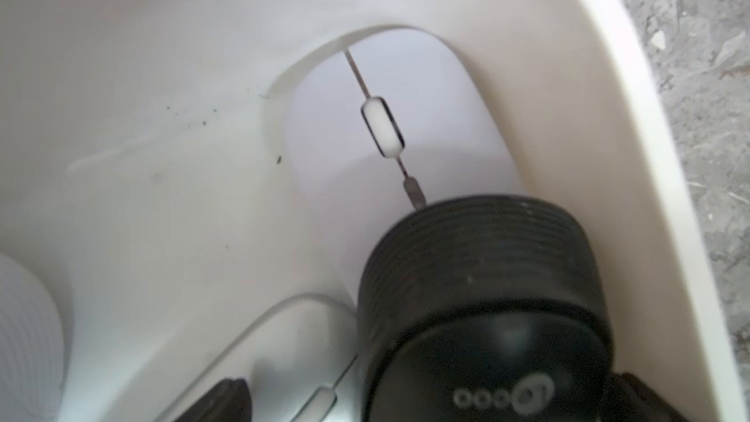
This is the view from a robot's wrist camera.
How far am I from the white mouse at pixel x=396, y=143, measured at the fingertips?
About 6.1 cm.
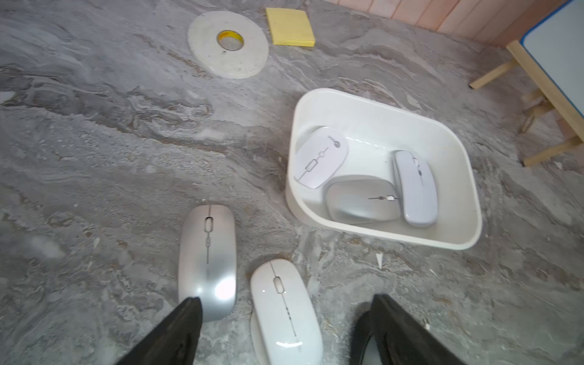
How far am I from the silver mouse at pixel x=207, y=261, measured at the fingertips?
About 13.2 cm.
